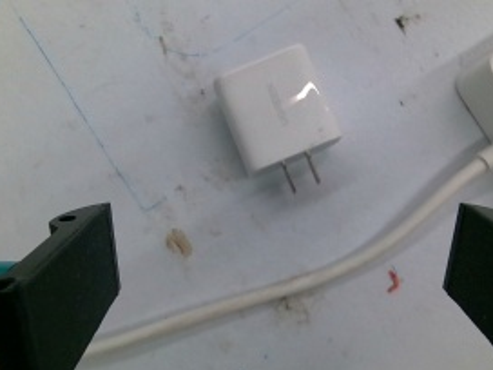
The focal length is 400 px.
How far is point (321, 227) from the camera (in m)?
0.206
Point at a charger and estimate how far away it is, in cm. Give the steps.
Position in the image: (280, 109)
Edge pixels: (236, 142), (326, 104)
Apparent span = √((326 - 236)² + (142 - 104)²) = 98 px
Physical span ≈ 4.5 cm
Distance from the camera = focal length × physical span / apparent span = 400 × 4.5 / 98 = 18.4 cm
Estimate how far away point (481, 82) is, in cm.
18.6
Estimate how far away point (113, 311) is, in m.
0.207
